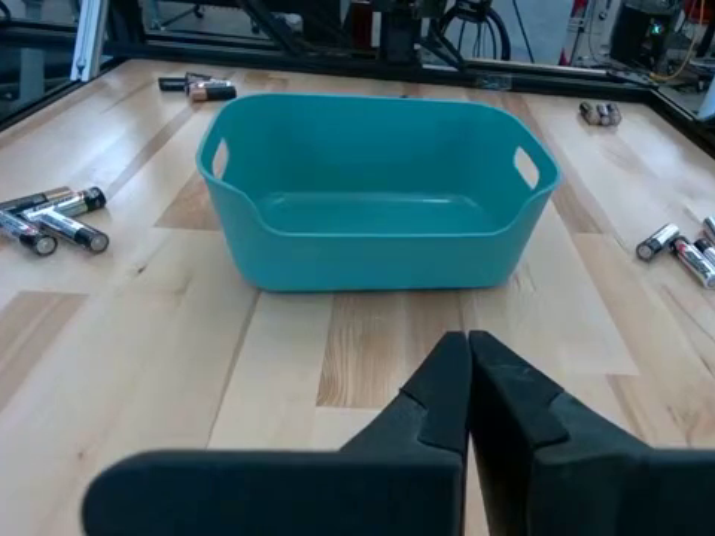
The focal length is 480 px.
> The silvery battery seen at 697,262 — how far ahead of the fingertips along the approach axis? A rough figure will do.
Still 9 in.
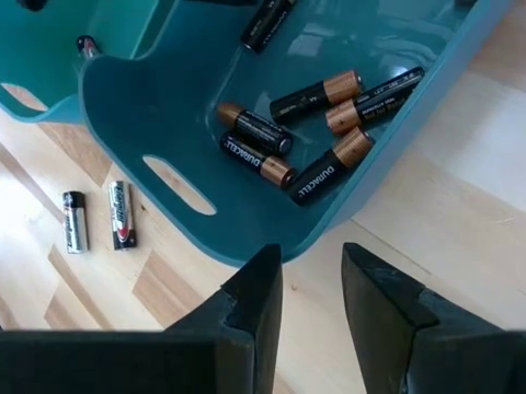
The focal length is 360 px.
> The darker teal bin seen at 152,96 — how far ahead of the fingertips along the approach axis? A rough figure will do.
Still 4 in.
